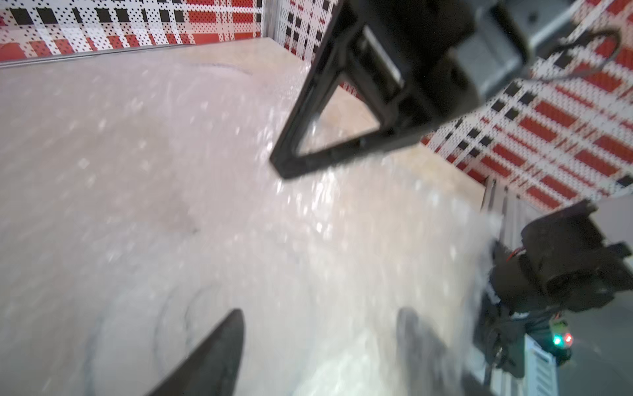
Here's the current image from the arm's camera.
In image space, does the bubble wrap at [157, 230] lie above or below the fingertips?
above
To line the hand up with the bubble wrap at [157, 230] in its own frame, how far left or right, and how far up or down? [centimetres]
18.3 cm left; 5.8 cm down
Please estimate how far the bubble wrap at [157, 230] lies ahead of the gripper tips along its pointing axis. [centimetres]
14.5 cm
